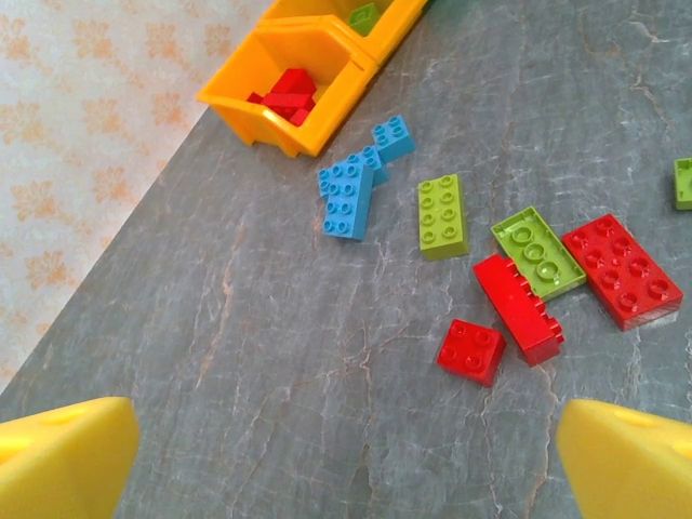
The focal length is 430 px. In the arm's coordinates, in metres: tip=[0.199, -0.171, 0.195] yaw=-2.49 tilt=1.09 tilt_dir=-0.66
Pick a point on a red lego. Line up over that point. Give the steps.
Red lego: at (635, 291)
Going straight down, the gripper lands at: (503, 488)
Error right in the image ≈ 0.093 m
Error up in the image ≈ 0.092 m
Image right, in the arm's axes = (cos(yaw), sin(yaw)) = (cos(-2.49), sin(-2.49)) = (-0.795, -0.606)
Image up, in the arm's axes = (-sin(yaw), cos(yaw)) = (0.606, -0.795)
Move = error right × image right + error up × image up = 0.093 × (-0.795, -0.606) + 0.092 × (0.606, -0.795) = (-0.018, -0.129) m
Goal = tip + move = (0.199, -0.171) + (-0.018, -0.129) = (0.181, -0.300) m
Distance to move = √((-0.018)² + (-0.129)²) = 0.130 m
Lined up before the move (within 0.02 m)? 0.130 ≥ 0.02, so no
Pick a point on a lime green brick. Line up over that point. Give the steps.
Lime green brick: at (530, 242)
Going straight down, the gripper lands at: (503, 488)
Error right in the image ≈ 0.048 m
Error up in the image ≈ 0.144 m
Image right, in the arm's axes = (cos(yaw), sin(yaw)) = (cos(-2.49), sin(-2.49)) = (-0.795, -0.606)
Image up, in the arm's axes = (-sin(yaw), cos(yaw)) = (0.606, -0.795)
Move = error right × image right + error up × image up = 0.048 × (-0.795, -0.606) + 0.144 × (0.606, -0.795) = (0.049, -0.144) m
Goal = tip + move = (0.199, -0.171) + (0.049, -0.144) = (0.248, -0.315) m
Distance to move = √(0.049² + (-0.144)²) = 0.152 m
Lined up before the move (within 0.02 m)? 0.152 ≥ 0.02, so no
